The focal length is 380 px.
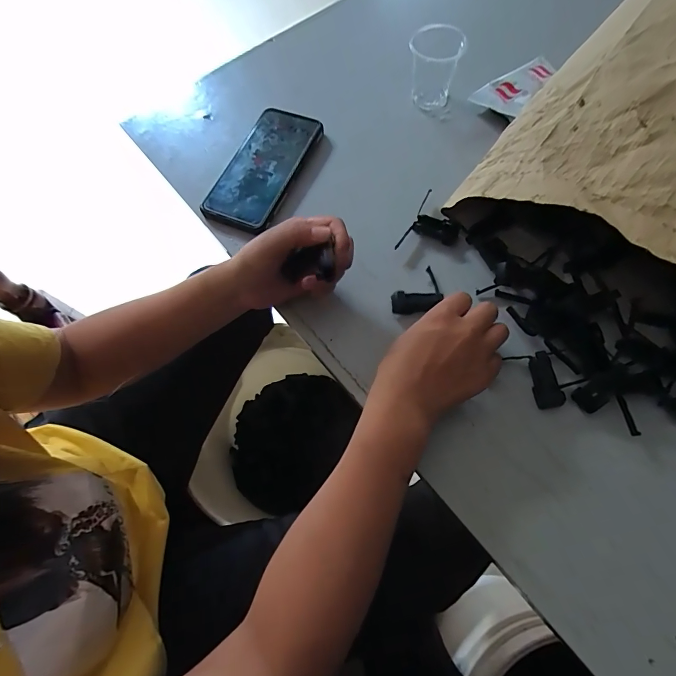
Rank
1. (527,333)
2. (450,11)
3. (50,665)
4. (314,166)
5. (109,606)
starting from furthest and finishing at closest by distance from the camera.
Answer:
(450,11) → (314,166) → (527,333) → (109,606) → (50,665)

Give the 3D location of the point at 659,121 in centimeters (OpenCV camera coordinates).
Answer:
(27.2, -18.3, 31.8)

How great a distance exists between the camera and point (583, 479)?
321mm

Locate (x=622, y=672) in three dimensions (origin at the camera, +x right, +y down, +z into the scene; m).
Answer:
(0.200, 0.234, 0.264)

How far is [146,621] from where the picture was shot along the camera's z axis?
1.024 feet

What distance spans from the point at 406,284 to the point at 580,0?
43.41 inches

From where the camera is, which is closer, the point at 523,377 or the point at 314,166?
the point at 523,377

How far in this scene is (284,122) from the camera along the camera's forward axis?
1.481ft

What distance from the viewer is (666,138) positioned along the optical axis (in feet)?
1.03

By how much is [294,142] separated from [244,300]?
0.728 feet

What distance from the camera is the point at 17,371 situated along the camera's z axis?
0.963 ft

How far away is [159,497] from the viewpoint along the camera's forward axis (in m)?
0.43

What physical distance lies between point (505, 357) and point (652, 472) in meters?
0.15

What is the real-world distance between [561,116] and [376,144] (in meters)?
0.19

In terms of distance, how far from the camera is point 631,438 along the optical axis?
0.32 m

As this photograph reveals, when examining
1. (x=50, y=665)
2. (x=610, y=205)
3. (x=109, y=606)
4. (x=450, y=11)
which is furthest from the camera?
(x=450, y=11)

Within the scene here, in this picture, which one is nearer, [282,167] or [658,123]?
[658,123]

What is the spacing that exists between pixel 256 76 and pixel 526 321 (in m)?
0.60

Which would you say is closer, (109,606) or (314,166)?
(109,606)

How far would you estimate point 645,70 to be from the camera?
34.1cm

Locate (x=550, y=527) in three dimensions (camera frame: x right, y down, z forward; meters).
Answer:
(0.174, 0.156, 0.309)

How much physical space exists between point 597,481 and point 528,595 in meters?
0.11

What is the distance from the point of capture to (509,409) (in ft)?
1.11
